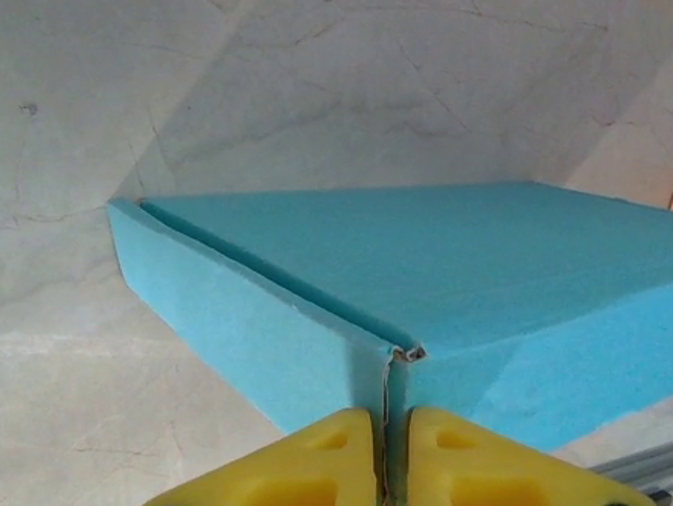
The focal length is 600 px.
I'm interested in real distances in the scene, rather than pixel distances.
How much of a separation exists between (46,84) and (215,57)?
1.92 inches

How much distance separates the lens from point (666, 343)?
0.139m

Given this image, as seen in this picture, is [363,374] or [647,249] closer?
[363,374]

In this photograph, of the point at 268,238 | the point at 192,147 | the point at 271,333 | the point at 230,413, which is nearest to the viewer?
the point at 271,333

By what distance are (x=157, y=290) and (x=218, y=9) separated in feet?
0.284

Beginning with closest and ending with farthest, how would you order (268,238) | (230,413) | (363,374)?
(363,374)
(268,238)
(230,413)

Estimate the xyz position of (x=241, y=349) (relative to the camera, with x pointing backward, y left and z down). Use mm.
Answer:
(-132, 20, 21)

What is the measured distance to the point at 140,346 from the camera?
0.205 meters

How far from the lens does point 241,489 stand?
7.1 centimetres

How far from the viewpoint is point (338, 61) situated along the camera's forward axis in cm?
21.2

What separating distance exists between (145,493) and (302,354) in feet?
0.486

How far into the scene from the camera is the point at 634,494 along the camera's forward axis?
0.065m

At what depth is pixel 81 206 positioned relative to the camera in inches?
7.09

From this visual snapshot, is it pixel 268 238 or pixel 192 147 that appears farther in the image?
pixel 192 147

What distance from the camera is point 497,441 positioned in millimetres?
78

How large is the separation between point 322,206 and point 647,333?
0.345 feet

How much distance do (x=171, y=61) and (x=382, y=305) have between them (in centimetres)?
11.4

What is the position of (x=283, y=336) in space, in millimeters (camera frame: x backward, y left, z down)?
(-114, 10, 15)

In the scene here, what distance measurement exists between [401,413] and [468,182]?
0.645 ft

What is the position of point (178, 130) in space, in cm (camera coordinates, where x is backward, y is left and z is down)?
(-18.9, 4.9, -3.8)

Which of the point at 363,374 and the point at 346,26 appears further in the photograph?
the point at 346,26

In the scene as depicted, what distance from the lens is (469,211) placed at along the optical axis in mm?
205

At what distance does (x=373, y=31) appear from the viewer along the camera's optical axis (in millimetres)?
216
